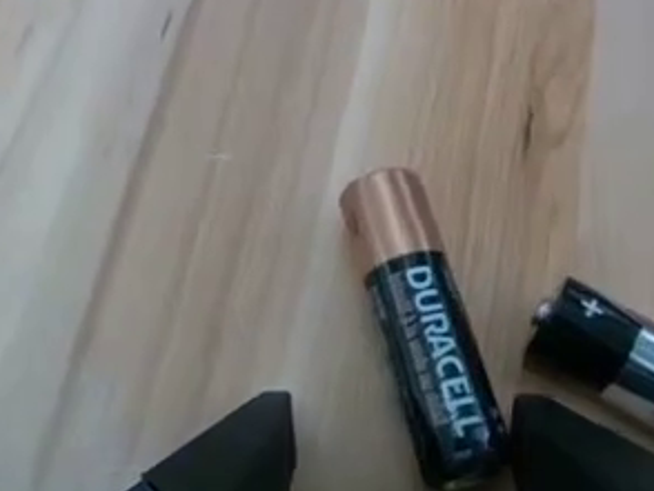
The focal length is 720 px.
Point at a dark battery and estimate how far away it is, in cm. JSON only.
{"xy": [432, 352], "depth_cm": 10.7}
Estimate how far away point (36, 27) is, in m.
0.14
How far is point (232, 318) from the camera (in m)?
0.12
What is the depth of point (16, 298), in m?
0.12
